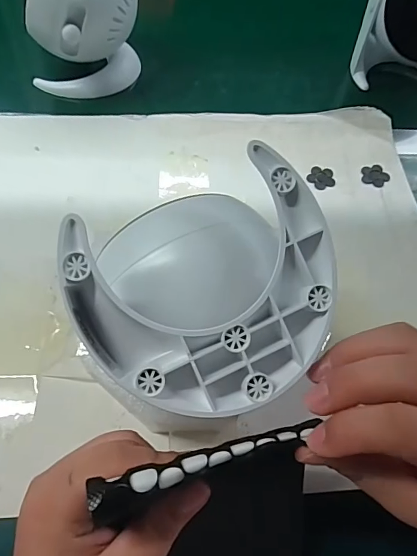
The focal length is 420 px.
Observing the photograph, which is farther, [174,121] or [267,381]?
[174,121]

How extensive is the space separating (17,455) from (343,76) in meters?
0.520

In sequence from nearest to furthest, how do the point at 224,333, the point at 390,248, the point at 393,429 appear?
the point at 393,429, the point at 224,333, the point at 390,248

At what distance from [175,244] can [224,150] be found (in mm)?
228

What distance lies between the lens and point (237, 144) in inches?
15.86

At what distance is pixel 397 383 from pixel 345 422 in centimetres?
2.4

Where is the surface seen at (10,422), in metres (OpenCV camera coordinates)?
(-0.127, 0.093, 0.267)

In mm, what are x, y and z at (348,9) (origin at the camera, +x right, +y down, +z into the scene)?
(159, -305, 471)

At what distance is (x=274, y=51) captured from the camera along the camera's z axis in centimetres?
53.0

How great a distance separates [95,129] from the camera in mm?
408

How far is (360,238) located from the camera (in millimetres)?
362

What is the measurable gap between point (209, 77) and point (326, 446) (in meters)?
0.428

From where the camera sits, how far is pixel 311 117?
0.431m

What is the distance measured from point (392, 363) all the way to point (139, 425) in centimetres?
17.3

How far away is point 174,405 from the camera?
17.2 cm

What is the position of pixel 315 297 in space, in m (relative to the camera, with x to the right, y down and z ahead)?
(0.047, 0.009, 0.184)

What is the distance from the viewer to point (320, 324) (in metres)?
0.184

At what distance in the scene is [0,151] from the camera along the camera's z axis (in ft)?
1.263

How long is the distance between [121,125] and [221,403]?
327 millimetres

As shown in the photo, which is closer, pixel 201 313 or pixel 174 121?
pixel 201 313

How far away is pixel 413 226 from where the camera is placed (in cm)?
36.8

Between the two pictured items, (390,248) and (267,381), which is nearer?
(267,381)

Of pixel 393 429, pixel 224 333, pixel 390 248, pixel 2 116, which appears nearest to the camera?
pixel 393 429
